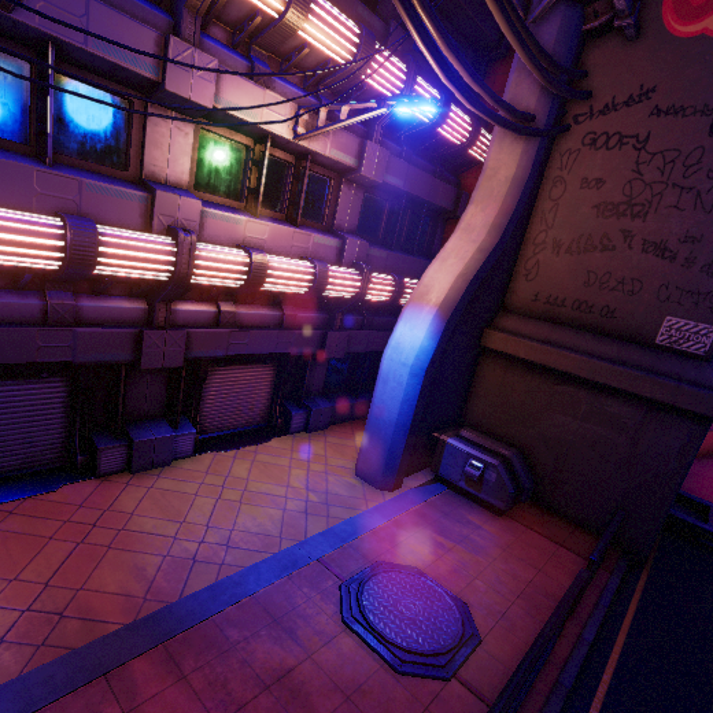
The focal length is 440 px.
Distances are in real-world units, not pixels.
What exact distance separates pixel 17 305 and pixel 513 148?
33.8 ft

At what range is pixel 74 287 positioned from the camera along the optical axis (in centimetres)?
730

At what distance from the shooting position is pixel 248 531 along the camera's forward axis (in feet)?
25.2

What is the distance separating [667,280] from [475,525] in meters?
6.78

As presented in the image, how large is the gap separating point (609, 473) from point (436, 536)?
4550mm

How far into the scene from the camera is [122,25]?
6.45 m

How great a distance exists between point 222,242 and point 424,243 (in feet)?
27.6

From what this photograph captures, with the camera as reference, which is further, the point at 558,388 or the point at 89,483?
the point at 558,388

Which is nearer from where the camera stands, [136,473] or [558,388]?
[136,473]

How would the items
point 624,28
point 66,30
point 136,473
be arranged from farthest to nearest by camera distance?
point 624,28 > point 136,473 > point 66,30

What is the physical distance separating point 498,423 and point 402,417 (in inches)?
140

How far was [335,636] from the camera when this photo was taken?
5.97 m

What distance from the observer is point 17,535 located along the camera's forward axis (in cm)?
629

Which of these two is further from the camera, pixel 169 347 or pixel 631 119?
pixel 631 119

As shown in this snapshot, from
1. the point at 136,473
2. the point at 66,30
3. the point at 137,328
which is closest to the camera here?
the point at 66,30

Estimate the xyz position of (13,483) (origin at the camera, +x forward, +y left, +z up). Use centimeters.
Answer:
(735, 613, -227)

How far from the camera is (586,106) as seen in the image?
1097cm

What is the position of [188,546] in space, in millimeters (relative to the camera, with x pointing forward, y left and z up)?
(6953, 2790, -3158)

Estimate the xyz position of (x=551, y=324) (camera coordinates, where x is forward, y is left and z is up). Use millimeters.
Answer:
(11481, -4901, 771)

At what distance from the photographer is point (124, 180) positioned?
7.44 metres

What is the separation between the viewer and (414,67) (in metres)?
10.5

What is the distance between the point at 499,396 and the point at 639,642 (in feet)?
19.2

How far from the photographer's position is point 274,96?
866 centimetres
